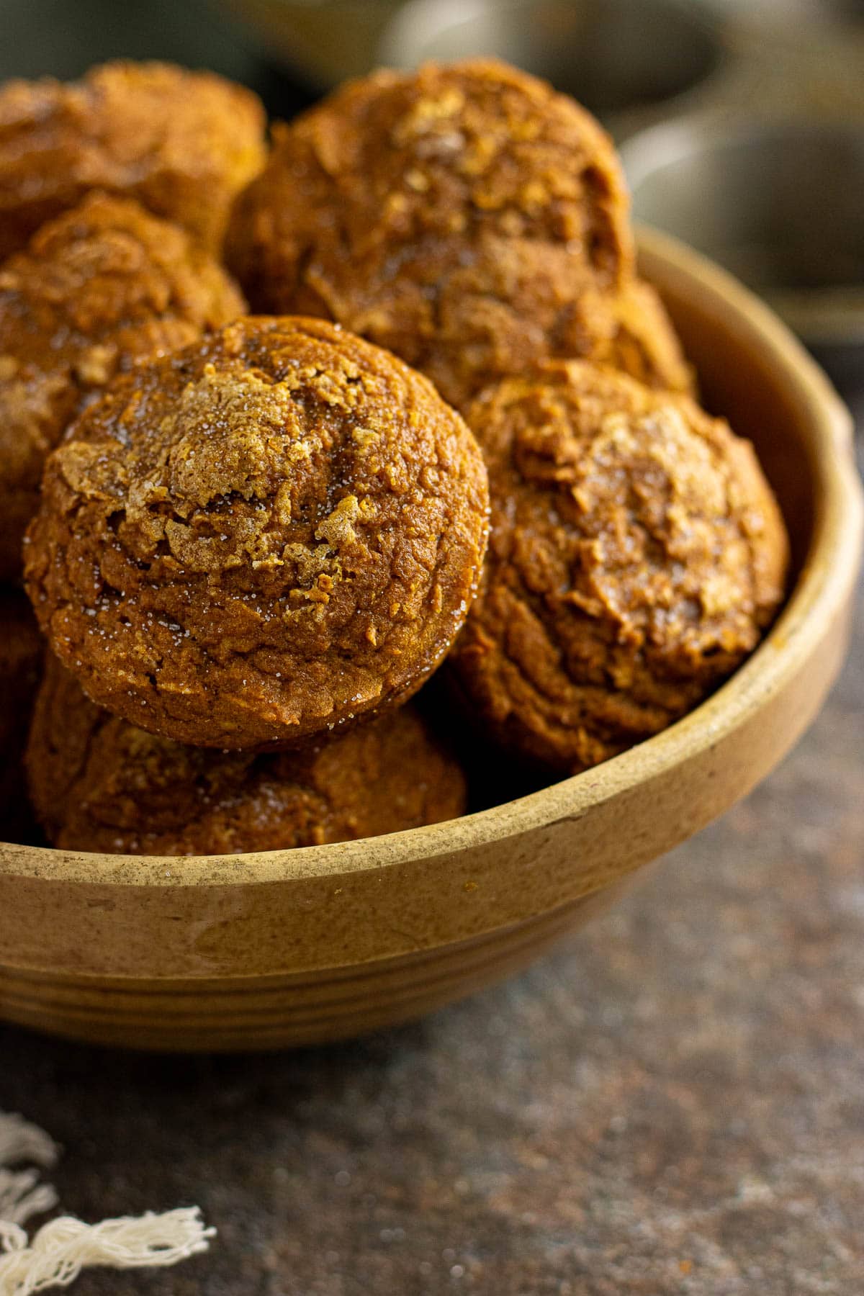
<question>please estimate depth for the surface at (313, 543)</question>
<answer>~11.6 inches.</answer>
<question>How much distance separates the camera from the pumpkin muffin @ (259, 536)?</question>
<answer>~11.5 inches.</answer>
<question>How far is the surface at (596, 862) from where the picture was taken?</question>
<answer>~12.4 inches.</answer>
